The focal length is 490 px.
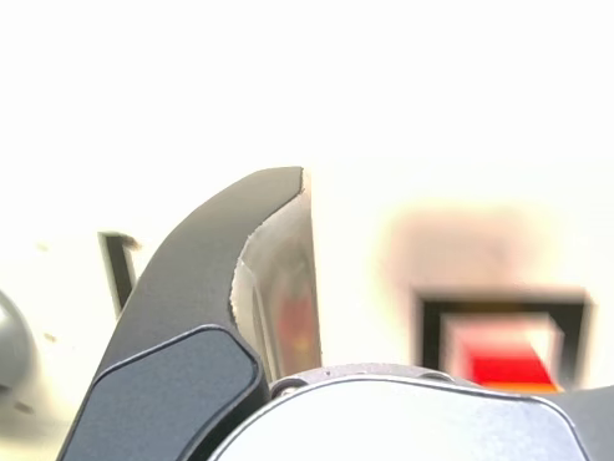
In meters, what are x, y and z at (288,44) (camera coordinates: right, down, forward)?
(-0.010, -0.095, 0.244)

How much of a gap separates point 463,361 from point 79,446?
269 millimetres

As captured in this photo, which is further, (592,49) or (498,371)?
(498,371)

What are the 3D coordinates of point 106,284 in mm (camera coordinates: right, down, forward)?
(-128, 34, 310)

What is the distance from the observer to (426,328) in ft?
0.95

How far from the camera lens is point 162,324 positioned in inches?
2.93

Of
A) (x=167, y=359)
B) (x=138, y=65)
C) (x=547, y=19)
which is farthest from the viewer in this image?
(x=138, y=65)

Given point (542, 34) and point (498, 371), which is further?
point (498, 371)

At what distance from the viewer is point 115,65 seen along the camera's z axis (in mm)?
260

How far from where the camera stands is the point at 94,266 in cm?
30.6

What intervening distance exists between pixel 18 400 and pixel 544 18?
1.359 ft

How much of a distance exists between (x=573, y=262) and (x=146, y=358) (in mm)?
257

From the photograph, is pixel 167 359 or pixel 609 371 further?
pixel 609 371

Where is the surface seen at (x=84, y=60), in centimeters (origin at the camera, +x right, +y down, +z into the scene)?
(-12.2, -9.3, 26.1)

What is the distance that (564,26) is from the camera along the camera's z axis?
8.84 inches

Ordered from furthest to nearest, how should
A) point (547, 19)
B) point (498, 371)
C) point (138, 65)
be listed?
point (498, 371), point (138, 65), point (547, 19)

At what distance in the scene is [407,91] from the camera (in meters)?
0.24

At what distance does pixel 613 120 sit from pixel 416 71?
100 mm

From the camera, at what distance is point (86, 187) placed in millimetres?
288

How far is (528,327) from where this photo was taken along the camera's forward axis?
28.1 centimetres

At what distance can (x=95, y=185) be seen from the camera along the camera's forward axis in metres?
0.29

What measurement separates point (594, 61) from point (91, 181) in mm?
276

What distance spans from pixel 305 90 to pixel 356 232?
83 mm
